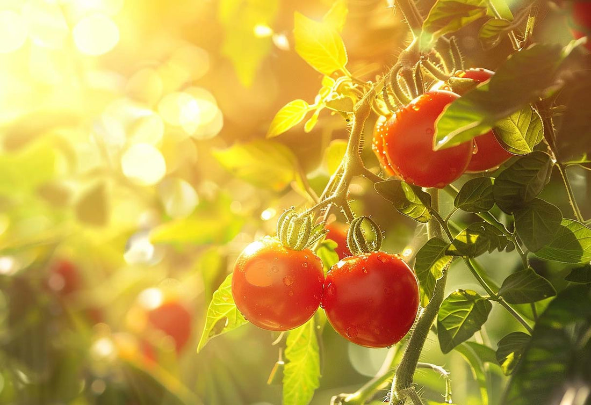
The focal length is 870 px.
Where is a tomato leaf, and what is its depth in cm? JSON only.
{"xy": [259, 163], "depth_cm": 46.5}
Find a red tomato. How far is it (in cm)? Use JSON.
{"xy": [485, 141], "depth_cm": 33.1}
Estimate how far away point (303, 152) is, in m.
0.541
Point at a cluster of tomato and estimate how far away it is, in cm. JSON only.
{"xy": [341, 294], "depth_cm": 33.5}
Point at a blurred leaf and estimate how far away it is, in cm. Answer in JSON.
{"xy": [500, 94], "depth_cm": 27.6}
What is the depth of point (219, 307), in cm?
36.5
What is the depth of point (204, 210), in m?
0.523
